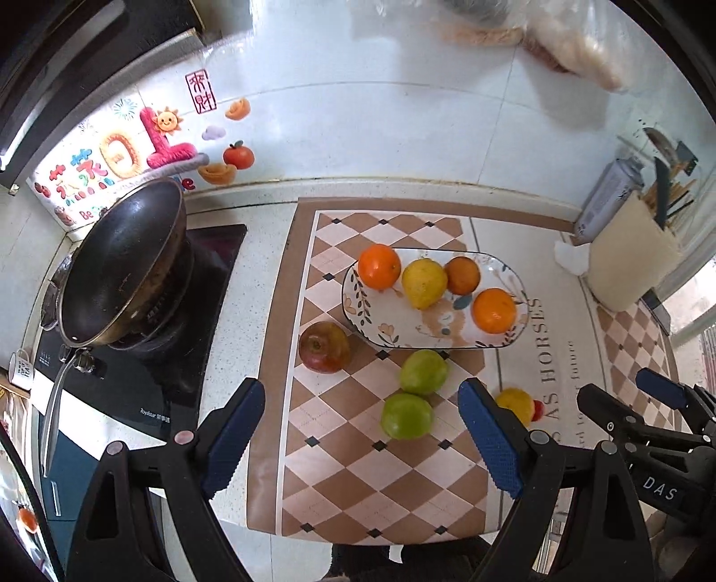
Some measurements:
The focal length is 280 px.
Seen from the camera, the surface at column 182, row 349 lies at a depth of 37 centimetres.
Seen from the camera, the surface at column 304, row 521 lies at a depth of 26 centimetres.
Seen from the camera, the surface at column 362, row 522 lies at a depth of 26 centimetres.
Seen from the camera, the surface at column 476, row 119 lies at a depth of 34 centimetres.
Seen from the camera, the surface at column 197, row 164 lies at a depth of 42 centimetres.
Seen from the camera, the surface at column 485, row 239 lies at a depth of 46 centimetres.
